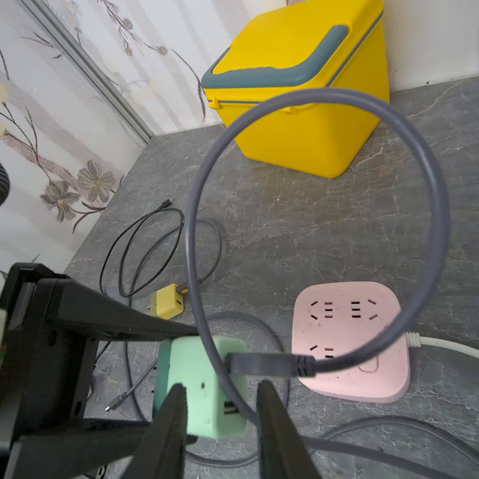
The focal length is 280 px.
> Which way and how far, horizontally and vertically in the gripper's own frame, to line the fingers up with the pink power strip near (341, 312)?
The gripper should go 11.8 cm right and 8.8 cm down.
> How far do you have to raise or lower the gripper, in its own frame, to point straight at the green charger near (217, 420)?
The gripper's vertical error to the green charger near (217, 420), expressed in its own frame, is 2.7 cm down.
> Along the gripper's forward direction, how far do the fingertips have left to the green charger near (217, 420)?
The green charger near (217, 420): 1.1 cm.
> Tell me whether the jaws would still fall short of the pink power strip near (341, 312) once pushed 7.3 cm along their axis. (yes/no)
yes
